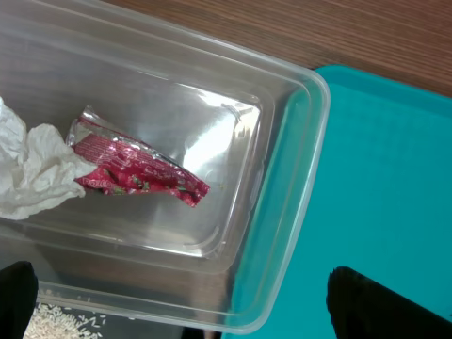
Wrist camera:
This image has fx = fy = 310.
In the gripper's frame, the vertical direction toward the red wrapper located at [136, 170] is down.
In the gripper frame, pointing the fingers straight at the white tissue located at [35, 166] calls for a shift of 4.6 in left and 1.2 in down.
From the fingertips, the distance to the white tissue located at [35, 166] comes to 7.4 in.
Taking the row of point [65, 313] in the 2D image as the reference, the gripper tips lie above it.
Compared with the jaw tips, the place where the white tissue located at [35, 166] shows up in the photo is higher.
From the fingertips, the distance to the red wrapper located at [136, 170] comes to 6.8 in.
